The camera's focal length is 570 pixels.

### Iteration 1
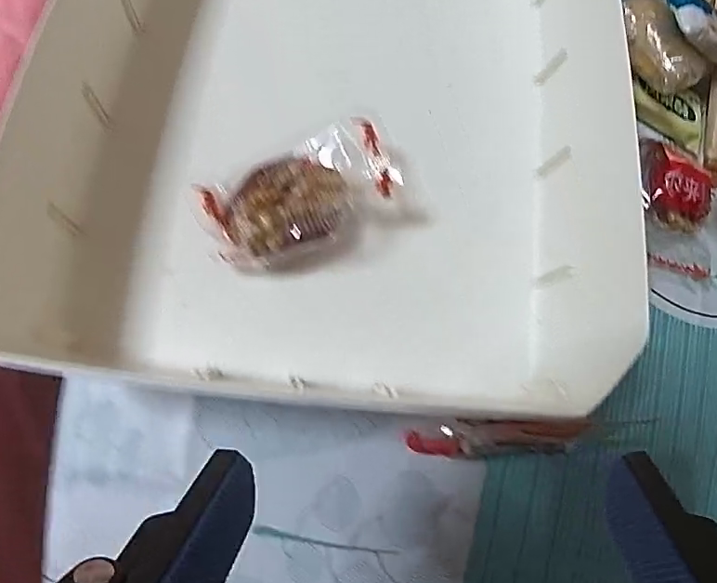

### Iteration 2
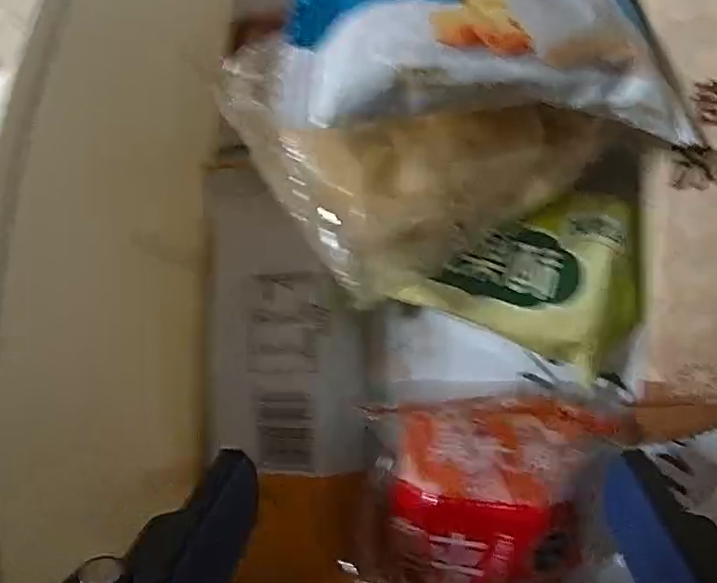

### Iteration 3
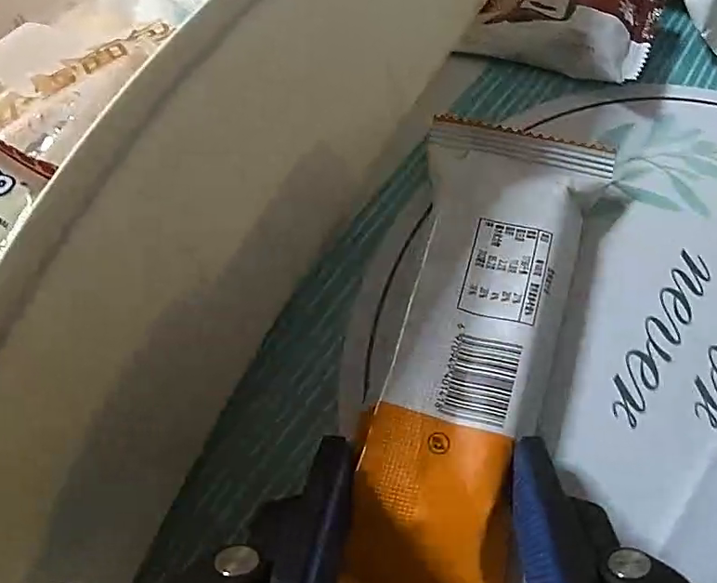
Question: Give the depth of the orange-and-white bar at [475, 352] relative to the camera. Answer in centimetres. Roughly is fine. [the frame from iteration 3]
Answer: 12 centimeters

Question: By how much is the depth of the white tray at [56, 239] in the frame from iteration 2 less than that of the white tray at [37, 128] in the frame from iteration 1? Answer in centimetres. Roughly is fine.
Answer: 9 centimeters

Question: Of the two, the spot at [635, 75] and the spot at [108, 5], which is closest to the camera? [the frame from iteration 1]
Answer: the spot at [108, 5]

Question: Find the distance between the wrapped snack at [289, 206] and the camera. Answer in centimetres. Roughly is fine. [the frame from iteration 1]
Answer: 24 centimeters

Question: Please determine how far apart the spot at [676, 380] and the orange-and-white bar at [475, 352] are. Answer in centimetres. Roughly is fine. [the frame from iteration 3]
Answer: 5 centimeters

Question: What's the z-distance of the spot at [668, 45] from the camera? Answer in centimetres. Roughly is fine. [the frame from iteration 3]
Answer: 17 centimeters

